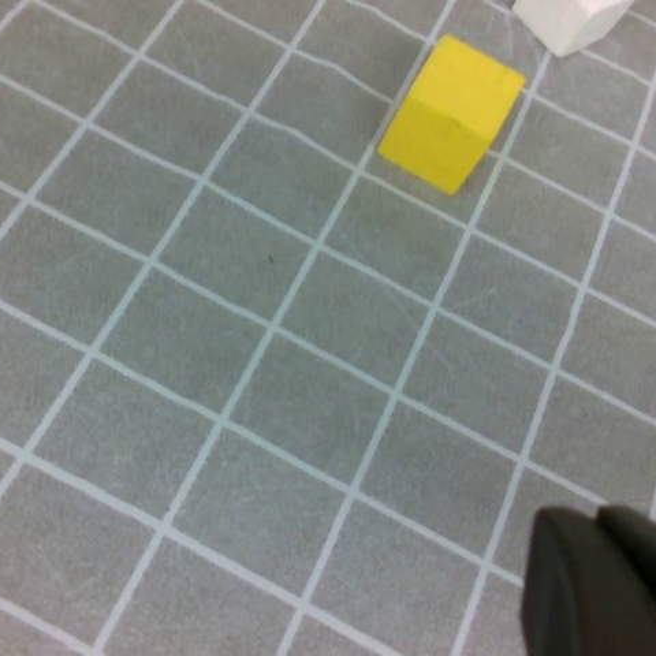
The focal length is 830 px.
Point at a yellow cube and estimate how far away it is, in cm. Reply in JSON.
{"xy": [448, 119], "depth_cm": 30.1}
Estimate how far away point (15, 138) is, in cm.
30.0
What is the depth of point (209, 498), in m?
0.26
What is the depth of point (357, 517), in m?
0.27
